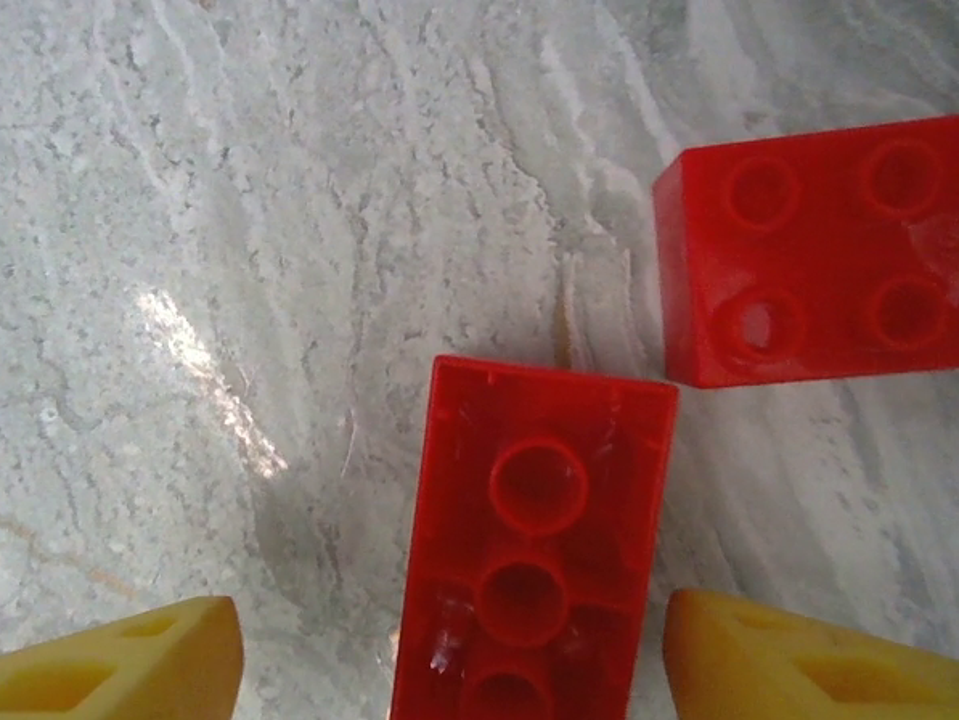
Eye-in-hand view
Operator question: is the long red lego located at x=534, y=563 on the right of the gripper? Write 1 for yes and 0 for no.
1
